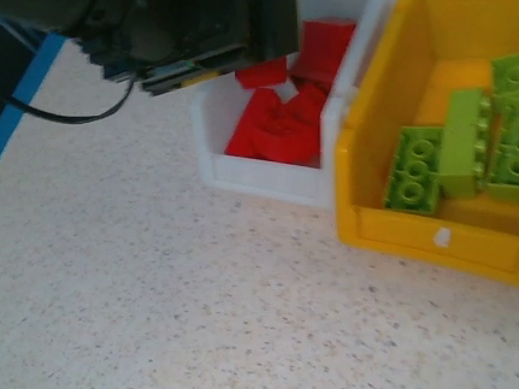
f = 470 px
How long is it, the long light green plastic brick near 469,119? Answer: ~7.0 cm
